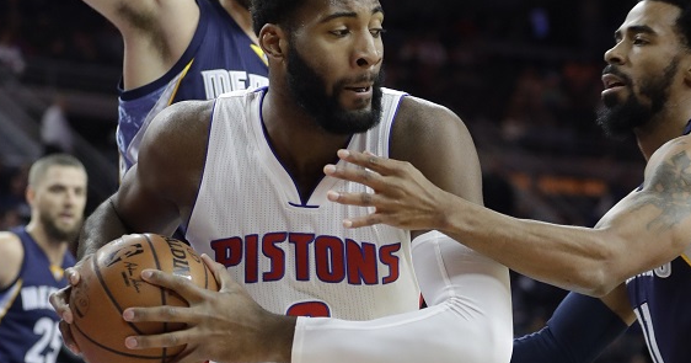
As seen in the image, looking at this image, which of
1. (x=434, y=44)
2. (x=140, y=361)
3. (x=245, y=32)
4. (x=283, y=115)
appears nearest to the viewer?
(x=140, y=361)

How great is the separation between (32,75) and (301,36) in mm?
13489

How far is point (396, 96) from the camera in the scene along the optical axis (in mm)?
3223

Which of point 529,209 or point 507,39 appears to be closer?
point 529,209

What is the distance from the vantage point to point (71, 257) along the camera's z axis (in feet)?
21.4

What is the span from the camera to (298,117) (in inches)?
127

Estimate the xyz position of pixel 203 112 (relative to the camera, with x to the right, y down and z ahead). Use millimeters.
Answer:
(-407, -197, 3310)

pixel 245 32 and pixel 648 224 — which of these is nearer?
pixel 648 224

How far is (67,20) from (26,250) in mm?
12175

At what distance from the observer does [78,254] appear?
3385mm

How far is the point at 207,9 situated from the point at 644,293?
181 centimetres

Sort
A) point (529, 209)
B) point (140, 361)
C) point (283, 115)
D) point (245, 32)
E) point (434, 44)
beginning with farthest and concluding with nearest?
point (434, 44) → point (529, 209) → point (245, 32) → point (283, 115) → point (140, 361)

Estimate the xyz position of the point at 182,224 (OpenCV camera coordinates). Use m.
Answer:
(-0.47, 0.12, 3.34)

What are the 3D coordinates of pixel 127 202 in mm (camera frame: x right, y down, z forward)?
(-634, 61, 3356)

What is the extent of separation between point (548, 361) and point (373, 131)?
115cm

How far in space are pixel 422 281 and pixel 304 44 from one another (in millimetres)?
707

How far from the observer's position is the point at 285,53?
320cm

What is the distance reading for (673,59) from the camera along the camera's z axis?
3.67 meters

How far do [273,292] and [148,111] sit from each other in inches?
46.4

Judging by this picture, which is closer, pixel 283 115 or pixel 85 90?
pixel 283 115

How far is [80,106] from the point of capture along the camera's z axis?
15910 millimetres

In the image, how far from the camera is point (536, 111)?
1896cm

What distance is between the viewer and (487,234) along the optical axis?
9.31 feet
